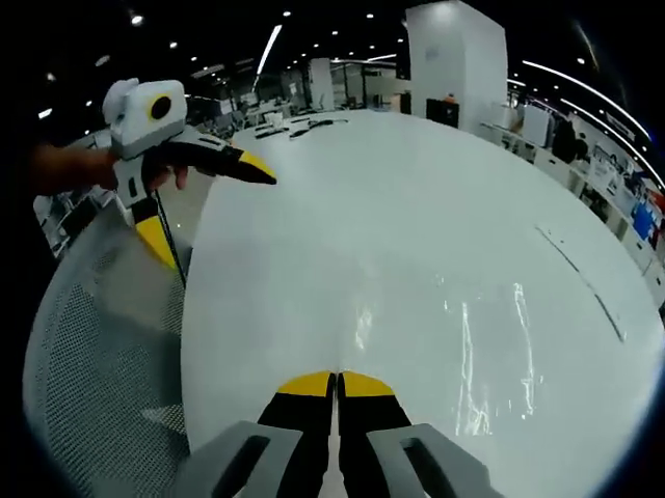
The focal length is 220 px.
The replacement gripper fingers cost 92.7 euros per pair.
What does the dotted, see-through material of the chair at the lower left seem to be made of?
Woven mesh fabric

What is the distance between the camera and the spot at pixel (374, 212)? Use a full sentence.
From the viewpoint of this photo, the spot at pixel (374, 212) is 327 millimetres away.

Determine the distance from the spot at pixel (374, 212) to the spot at (488, 353). Use a full sentence.
The distance of the spot at pixel (374, 212) from the spot at (488, 353) is about 251 millimetres.

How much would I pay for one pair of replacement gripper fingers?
92.7 euros

The spot at (488, 353) — depth? Use a full sentence.
Relative to the camera, the spot at (488, 353) sits at a depth of 160 millimetres.

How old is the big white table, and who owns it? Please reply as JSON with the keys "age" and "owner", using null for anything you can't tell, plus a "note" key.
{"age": null, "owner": null, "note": "The photo doesn't show how old the table is or who owns it."}

depth of the spot at pixel (192, 337)
Use a full sentence.
The z-distance from the camera to the spot at pixel (192, 337) is 193 millimetres.

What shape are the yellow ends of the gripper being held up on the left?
Tapered and pointed

